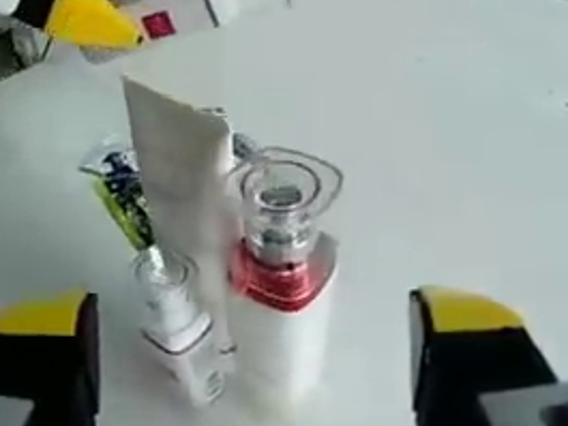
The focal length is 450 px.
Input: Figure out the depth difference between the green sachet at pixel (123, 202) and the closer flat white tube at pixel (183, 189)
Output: About 20.9 cm.
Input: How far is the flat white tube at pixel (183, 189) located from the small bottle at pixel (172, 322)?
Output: About 5.9 cm.
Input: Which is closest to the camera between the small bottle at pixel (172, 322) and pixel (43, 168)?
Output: The small bottle at pixel (172, 322).
